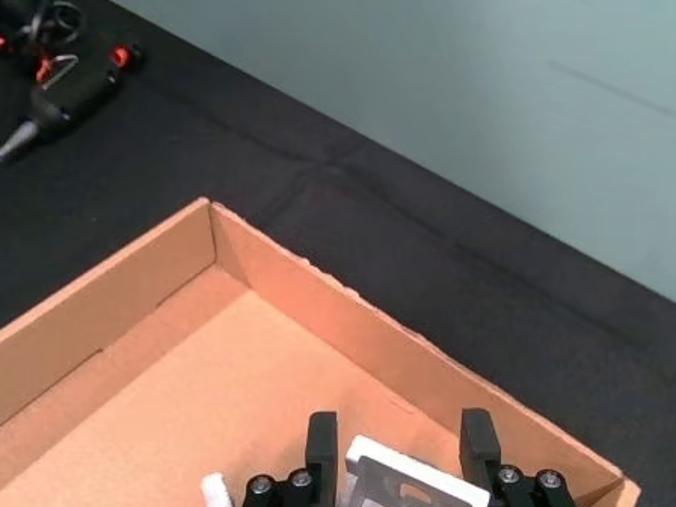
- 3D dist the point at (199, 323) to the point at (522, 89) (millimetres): 435
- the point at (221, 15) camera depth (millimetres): 789
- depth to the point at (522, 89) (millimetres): 572
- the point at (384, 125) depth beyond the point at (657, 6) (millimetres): 267
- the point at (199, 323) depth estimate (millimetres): 266
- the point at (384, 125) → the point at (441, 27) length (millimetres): 159
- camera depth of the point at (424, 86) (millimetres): 644
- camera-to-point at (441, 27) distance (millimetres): 587
